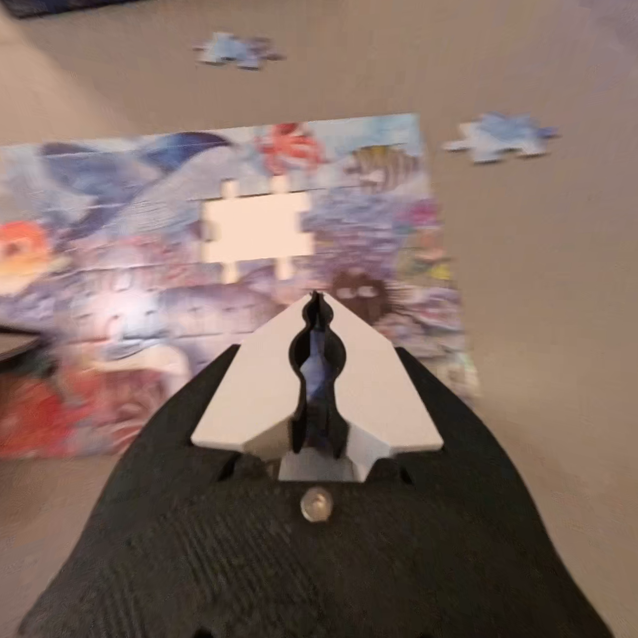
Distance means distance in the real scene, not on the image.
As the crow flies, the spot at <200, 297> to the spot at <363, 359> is 116 mm.
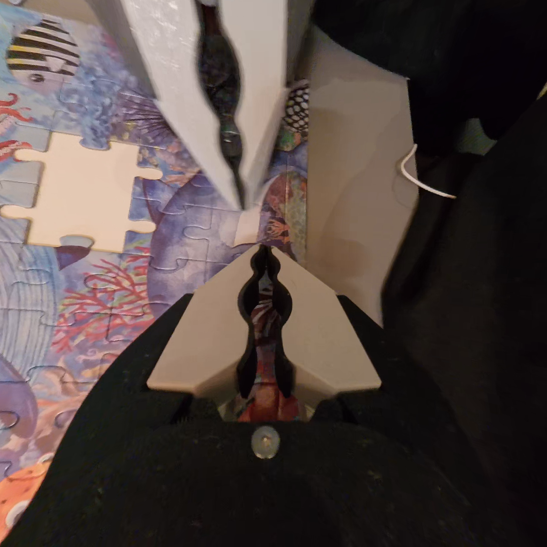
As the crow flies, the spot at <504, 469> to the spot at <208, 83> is 277 mm.
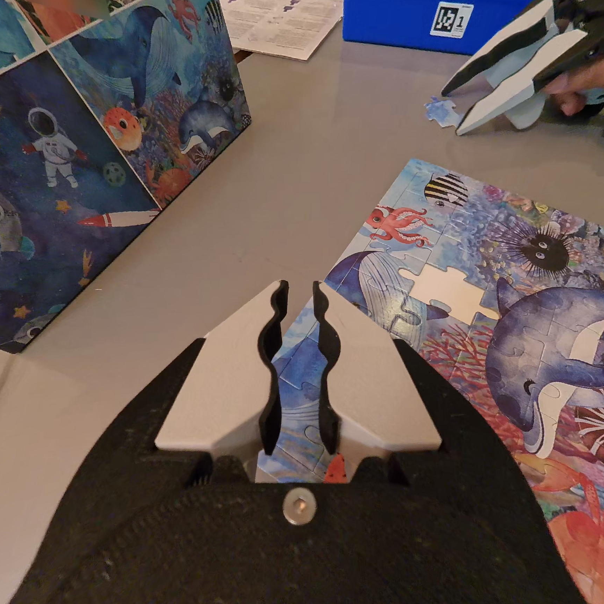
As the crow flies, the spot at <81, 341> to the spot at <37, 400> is 42 mm.
